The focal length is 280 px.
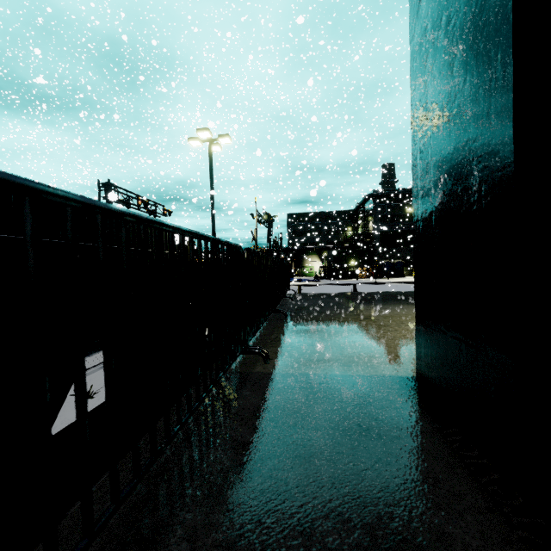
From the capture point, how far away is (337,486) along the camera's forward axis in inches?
38.8

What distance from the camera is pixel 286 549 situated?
772mm

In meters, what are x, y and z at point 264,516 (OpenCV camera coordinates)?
(-0.03, 0.77, 0.88)

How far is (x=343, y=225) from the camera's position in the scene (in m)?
63.7

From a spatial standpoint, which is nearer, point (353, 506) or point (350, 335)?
point (353, 506)

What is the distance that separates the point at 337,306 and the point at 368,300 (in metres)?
1.02

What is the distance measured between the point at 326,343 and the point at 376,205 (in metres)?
48.9

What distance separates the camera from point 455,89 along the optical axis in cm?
126

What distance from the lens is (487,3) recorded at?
1025 mm

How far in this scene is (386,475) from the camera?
1029 mm

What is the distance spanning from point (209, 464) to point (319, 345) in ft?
5.83

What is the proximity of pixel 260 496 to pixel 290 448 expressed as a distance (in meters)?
0.27

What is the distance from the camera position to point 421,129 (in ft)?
5.38

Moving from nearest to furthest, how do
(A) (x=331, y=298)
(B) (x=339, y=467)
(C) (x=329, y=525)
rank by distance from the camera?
(C) (x=329, y=525), (B) (x=339, y=467), (A) (x=331, y=298)

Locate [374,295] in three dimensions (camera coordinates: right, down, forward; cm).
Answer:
(251, 51, 696)

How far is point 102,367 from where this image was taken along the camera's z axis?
7031mm

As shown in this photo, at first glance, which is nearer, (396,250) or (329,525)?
(329,525)

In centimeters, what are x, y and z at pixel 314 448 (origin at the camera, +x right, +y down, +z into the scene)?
(17, 75, 119)

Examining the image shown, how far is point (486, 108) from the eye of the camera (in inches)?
41.3

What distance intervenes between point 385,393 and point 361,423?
0.39 m

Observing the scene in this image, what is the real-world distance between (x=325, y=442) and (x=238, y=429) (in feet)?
1.39

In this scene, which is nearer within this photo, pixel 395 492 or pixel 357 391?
pixel 395 492

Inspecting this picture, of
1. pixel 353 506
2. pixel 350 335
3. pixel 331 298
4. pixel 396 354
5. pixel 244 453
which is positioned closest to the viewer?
pixel 353 506
